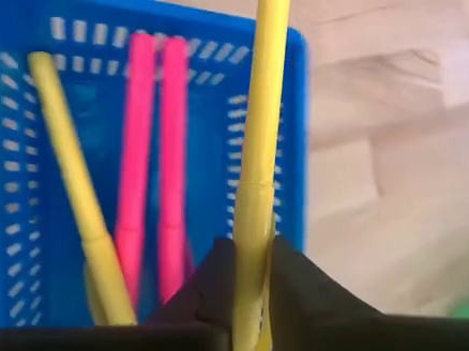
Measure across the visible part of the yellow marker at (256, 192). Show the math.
Actual size ≈ 1.0 cm
Endpoints: (237, 191), (273, 193)
Apparent size = √((273 - 237)² + (193 - 191)²) = 36 px
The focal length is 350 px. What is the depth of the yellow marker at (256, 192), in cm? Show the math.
Depth = focal length × actual size / apparent size = 350 × 1.0 / 36 = 9.7 cm
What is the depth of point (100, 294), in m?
0.138
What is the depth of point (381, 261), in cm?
23.9
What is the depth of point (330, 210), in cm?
21.9
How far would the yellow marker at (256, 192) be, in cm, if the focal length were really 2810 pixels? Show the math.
Depth = focal length × actual size / apparent size = 2810 × 1.0 / 36 = 78.1 cm
